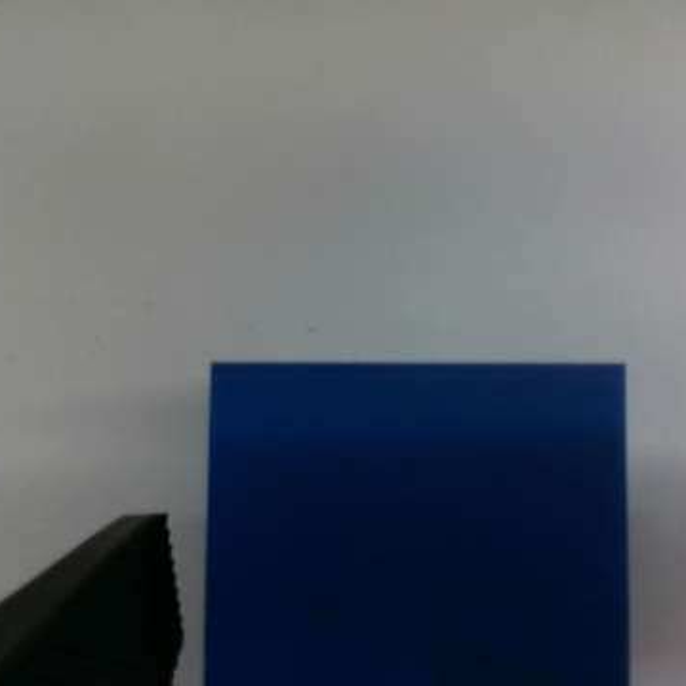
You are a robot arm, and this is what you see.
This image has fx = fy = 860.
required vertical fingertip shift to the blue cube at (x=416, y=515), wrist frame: 1.8 cm up.
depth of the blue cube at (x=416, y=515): 10.0 cm.
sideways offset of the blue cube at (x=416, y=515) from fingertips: 0.7 cm left.
